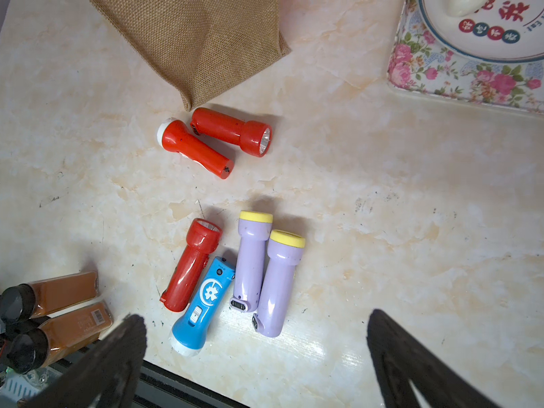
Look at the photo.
Nudge the red flashlight @ 204,233 a little leftward in the picture: are the lilac flashlight @ 286,247 and the red flashlight @ 204,233 then closer together or further apart? Return JSON.
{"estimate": "further apart"}
Viewed from the camera, which direction does the red flashlight @ 204,233 move if it trades places with the lilac flashlight @ 286,247: left or right? Return JSON.
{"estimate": "right"}
If the camera rolled a half turn around its lens axis, which side of the image would the white plate @ 512,31 be on, left or right? Return JSON.
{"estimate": "left"}
If I push the white plate @ 512,31 from its right side, will it move away from the centre or toward the centre of the photo? Return JSON.
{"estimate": "toward the centre"}
